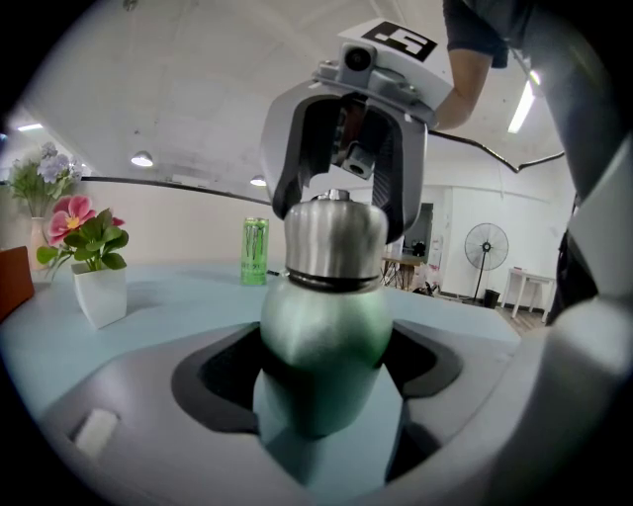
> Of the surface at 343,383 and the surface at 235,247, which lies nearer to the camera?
the surface at 343,383
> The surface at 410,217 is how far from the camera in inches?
2.4 inches
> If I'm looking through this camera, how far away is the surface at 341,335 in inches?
2.8 inches
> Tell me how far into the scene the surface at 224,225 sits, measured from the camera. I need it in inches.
20.5 inches
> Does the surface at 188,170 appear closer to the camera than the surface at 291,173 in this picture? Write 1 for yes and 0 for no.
0
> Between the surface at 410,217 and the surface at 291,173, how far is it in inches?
2.3 inches
